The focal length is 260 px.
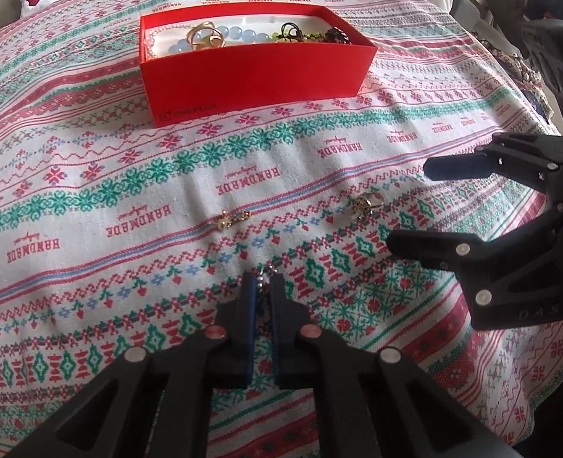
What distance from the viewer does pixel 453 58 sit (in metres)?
0.311

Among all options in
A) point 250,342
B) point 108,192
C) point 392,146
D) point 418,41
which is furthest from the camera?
point 418,41

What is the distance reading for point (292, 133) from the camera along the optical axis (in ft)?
0.557

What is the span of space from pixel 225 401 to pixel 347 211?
0.123 metres

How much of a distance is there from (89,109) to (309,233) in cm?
19.8

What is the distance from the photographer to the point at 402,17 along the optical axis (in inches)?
12.65

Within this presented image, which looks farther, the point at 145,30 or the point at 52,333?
the point at 145,30

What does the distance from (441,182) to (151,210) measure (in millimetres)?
221

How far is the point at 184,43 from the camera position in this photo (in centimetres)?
14.3

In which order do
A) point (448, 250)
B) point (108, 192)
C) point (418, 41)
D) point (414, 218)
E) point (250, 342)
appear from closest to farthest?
point (250, 342) → point (448, 250) → point (108, 192) → point (414, 218) → point (418, 41)

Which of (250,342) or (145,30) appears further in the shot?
(145,30)

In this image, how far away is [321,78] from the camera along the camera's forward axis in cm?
17.7

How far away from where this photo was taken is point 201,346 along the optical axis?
71 mm

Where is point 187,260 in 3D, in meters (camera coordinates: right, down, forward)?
(-0.047, 0.016, 0.124)

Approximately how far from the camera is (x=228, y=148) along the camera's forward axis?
156mm

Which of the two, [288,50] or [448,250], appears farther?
[288,50]

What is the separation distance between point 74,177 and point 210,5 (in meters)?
0.178

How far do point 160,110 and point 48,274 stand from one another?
0.413 ft

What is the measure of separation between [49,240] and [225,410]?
0.415 ft

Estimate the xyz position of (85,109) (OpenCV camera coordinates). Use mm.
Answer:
(-160, -98, 151)

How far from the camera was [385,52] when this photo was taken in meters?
0.265

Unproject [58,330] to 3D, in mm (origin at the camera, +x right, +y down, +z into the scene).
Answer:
(-113, 55, 88)

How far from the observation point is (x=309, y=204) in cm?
15.4
